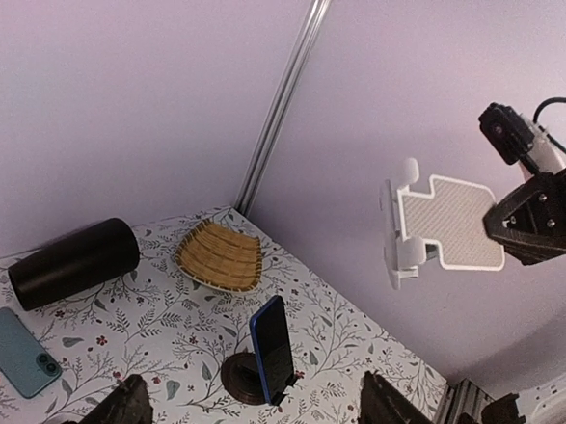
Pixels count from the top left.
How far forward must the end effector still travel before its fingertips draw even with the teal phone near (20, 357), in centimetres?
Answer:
16.9
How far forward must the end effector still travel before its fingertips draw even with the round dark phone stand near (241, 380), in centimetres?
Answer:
24.3
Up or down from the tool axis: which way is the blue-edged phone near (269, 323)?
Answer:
down
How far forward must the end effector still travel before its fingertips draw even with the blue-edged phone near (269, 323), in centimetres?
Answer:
24.1
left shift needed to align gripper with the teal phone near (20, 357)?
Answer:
Yes.
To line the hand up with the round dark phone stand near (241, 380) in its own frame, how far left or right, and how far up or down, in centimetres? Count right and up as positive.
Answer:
[-2.0, -30.7]
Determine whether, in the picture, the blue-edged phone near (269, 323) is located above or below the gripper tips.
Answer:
Above.
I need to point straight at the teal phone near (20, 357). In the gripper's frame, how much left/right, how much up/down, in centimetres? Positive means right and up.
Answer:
[-31.5, -21.8]
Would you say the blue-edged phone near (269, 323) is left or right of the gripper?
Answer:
right
